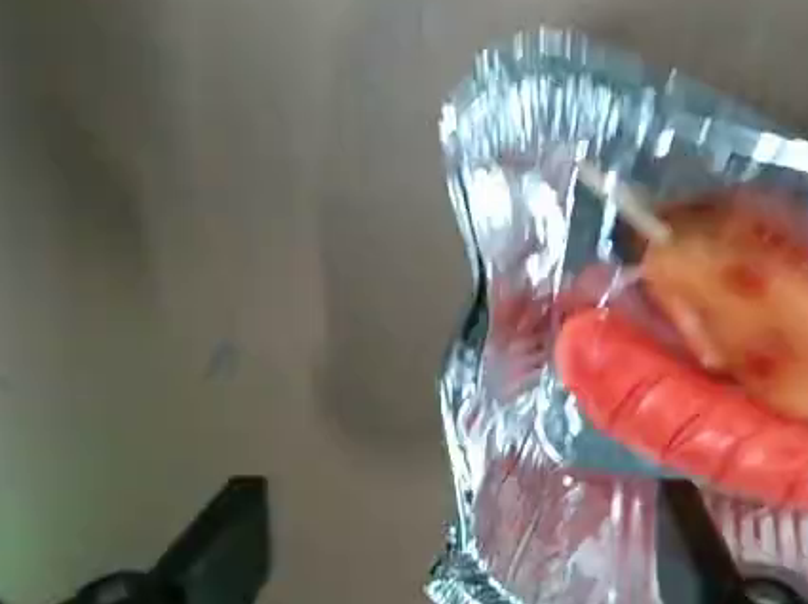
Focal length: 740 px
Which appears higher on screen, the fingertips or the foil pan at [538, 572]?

the fingertips

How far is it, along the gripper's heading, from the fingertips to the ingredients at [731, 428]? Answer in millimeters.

18 mm

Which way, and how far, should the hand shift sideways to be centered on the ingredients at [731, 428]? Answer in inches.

2.4 in to the right

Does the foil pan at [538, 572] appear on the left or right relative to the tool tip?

right

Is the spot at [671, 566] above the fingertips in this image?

no

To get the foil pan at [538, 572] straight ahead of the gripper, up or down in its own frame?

down

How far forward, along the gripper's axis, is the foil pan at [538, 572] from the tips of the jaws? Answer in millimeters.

21 mm

